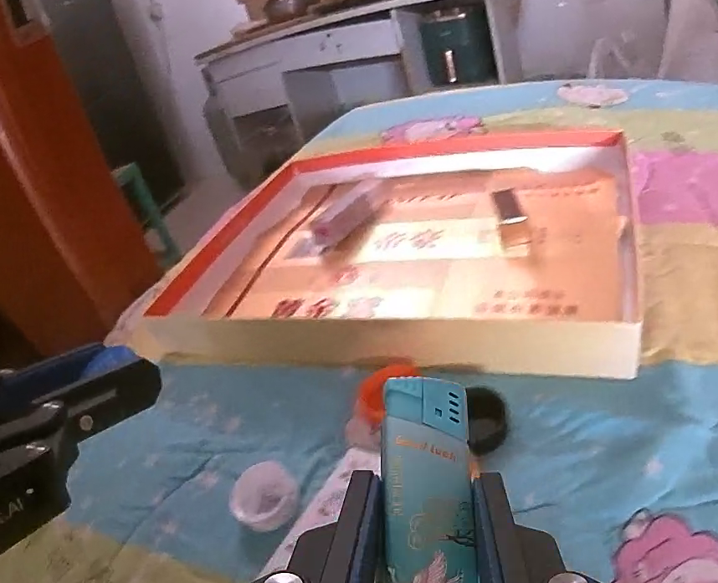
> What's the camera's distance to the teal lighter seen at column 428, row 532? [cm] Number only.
10.7
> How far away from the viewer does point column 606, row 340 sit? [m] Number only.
0.199
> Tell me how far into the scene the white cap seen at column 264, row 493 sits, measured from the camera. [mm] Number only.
214
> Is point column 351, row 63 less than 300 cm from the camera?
yep
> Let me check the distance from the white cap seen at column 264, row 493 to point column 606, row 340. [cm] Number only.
16.3
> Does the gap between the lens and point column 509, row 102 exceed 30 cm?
yep
